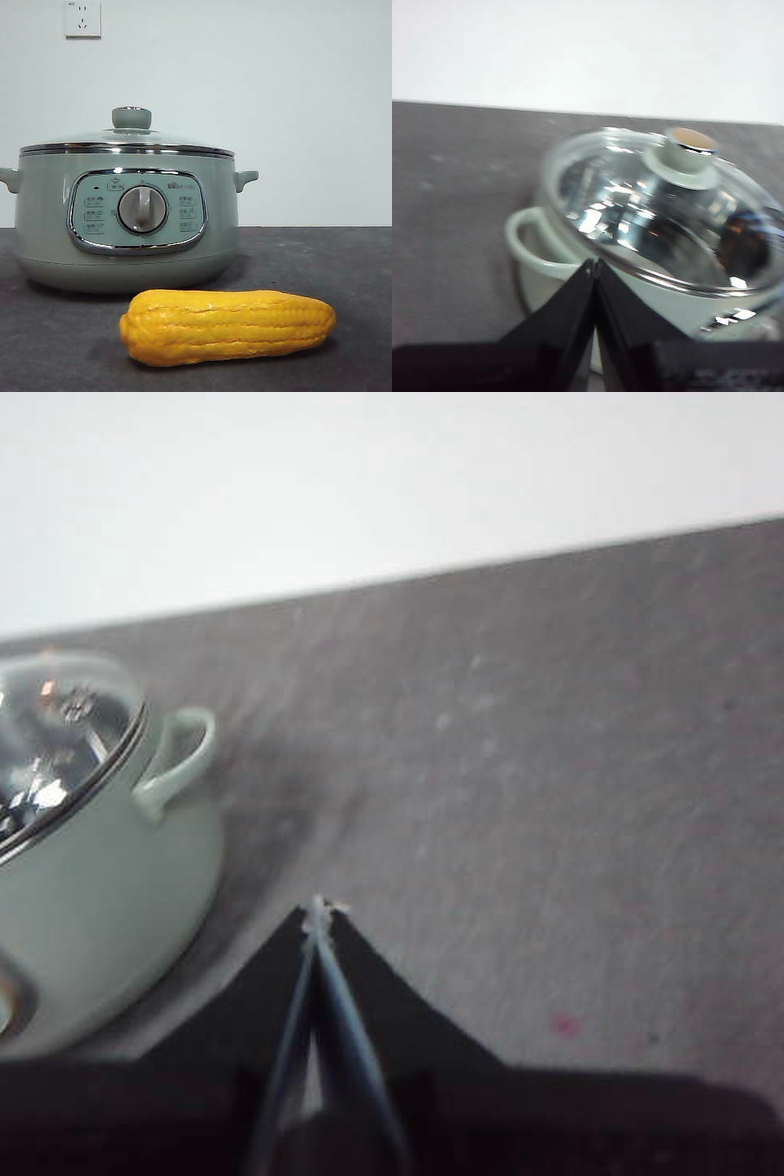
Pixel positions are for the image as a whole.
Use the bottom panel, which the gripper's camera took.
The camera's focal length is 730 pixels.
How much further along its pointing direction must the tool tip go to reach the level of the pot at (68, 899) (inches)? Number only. 7
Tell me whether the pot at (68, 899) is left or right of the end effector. left
